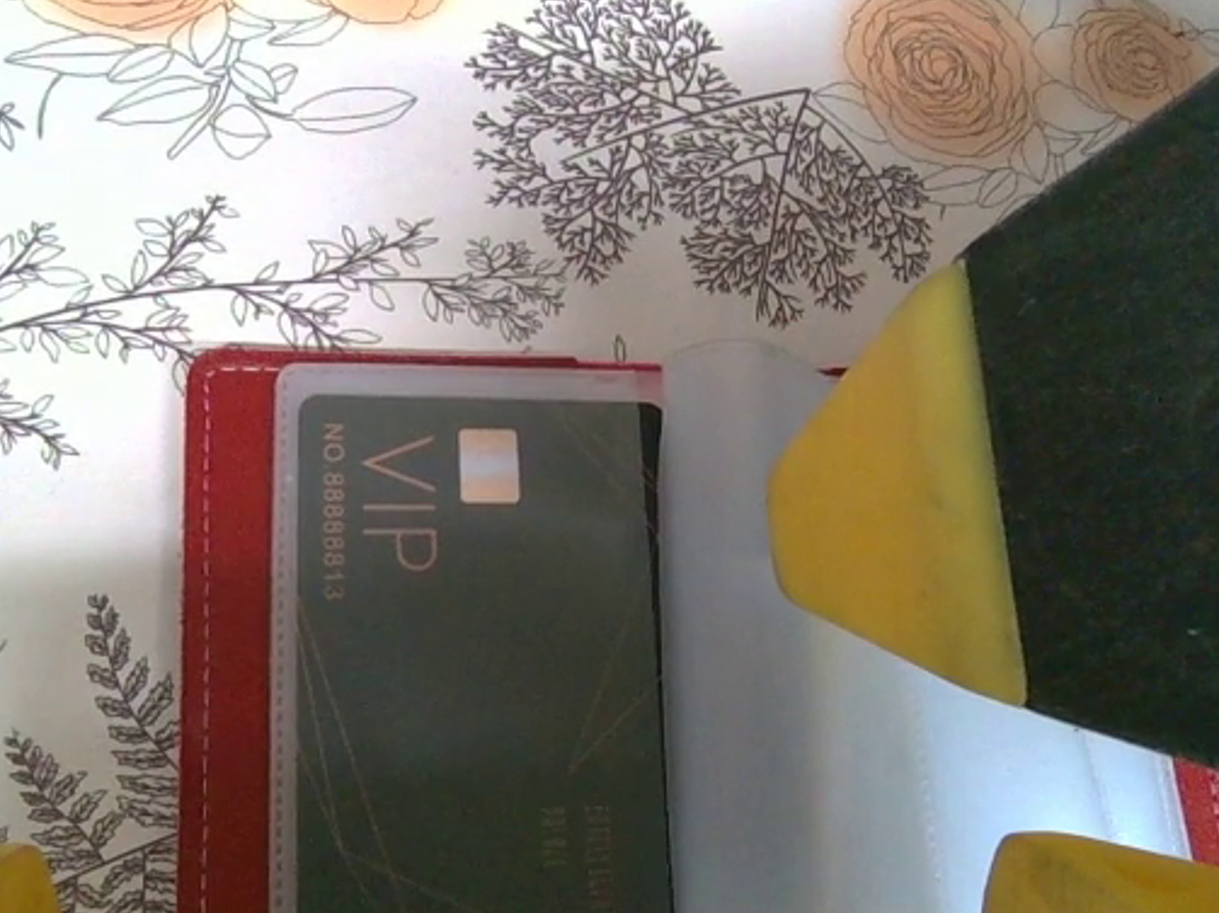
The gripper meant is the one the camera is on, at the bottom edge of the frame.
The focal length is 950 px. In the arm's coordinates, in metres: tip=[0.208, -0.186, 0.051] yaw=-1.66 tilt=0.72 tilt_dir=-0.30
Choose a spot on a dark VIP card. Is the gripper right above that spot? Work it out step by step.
Dark VIP card: at (483, 892)
Going straight down, the gripper lands at: (474, 855)
Gap right in the image ≈ 0.000 m
Gap up in the image ≈ -0.005 m
Image right, in the arm's axes = (cos(yaw), sin(yaw)) = (cos(-1.66), sin(-1.66)) = (-0.089, -0.996)
Image up, in the arm's axes = (-sin(yaw), cos(yaw)) = (0.996, -0.089)
Move = gap right × image right + gap up × image up = 0.000 × (-0.089, -0.996) + (-0.005) × (0.996, -0.089) = (-0.005, 0.000) m
New position = tip + move = (0.208, -0.186) + (-0.005, 0.000) = (0.203, -0.186) m
Length of the move = √((-0.005)² + 0.000²) = 0.005 m
Lined up (within 0.02 m)? 0.005 < 0.02, so yes
